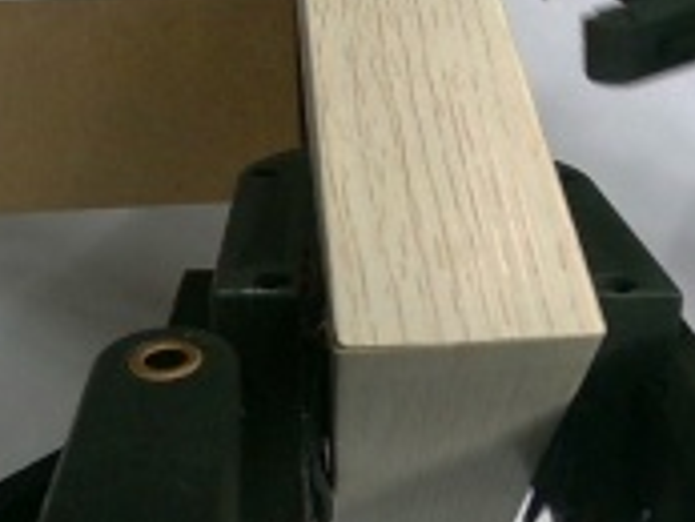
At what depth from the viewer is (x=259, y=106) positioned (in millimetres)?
227

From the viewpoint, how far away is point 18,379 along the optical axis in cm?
24.5

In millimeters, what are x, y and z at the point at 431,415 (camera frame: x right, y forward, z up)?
(7, 74, -13)

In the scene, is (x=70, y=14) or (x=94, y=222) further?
(x=94, y=222)

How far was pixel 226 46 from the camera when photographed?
223 mm

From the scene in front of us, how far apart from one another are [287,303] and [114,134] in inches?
6.48

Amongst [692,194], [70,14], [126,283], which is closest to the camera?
[70,14]

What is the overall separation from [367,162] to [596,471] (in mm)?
37

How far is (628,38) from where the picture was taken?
8.71 inches

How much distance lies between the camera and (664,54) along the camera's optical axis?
22.5 centimetres

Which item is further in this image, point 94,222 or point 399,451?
point 94,222

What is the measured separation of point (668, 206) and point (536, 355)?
0.374 metres

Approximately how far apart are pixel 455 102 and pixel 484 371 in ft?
0.089

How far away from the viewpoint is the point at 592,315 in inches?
2.70

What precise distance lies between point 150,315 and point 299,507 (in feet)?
0.634

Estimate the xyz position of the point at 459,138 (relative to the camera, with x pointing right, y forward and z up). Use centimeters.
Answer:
(1.0, 8.0, 1.1)

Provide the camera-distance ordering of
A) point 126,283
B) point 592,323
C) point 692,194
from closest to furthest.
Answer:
point 592,323, point 126,283, point 692,194

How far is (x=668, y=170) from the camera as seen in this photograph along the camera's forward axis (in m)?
0.433

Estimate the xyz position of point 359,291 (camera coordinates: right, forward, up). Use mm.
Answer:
(1, 69, -2)

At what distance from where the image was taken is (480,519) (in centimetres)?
9.2

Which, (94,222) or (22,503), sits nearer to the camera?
(22,503)

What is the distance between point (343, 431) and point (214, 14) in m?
0.170

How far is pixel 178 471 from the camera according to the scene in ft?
0.202
